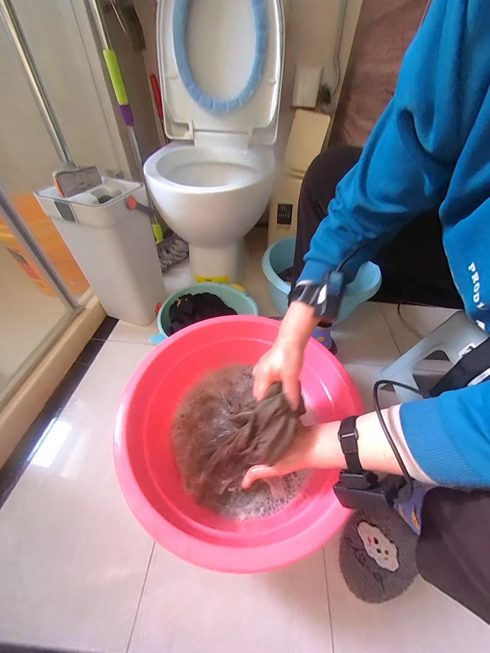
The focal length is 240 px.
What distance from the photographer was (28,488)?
0.455 m

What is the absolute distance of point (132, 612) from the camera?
37.0 centimetres

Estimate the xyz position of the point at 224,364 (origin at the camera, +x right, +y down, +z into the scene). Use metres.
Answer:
(-0.055, 0.099, 0.620)

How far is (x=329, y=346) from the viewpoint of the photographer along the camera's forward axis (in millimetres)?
701

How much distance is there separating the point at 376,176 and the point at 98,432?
0.698 metres

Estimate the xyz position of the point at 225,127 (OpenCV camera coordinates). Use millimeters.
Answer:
(-63, -657, 777)

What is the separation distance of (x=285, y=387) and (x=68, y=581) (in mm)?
487

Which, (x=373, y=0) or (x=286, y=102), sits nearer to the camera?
(x=373, y=0)

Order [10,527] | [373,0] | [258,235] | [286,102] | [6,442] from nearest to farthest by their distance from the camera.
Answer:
[10,527] → [6,442] → [373,0] → [286,102] → [258,235]

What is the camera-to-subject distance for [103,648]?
0.347 m

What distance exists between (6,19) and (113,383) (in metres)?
0.747

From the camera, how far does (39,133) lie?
790 millimetres

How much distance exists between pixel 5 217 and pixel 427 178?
2.513 feet

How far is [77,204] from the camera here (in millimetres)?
487

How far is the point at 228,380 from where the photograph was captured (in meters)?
0.607

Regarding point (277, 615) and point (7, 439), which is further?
point (7, 439)

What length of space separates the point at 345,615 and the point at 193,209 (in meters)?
0.804

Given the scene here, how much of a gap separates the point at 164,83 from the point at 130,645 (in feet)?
4.372

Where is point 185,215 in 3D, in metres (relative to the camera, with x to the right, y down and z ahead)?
(-0.140, -0.259, 0.551)

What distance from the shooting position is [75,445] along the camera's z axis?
0.514 metres

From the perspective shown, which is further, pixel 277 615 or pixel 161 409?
pixel 161 409

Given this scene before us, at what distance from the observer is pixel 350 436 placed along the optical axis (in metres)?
0.309

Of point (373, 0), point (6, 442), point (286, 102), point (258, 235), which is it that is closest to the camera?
point (6, 442)
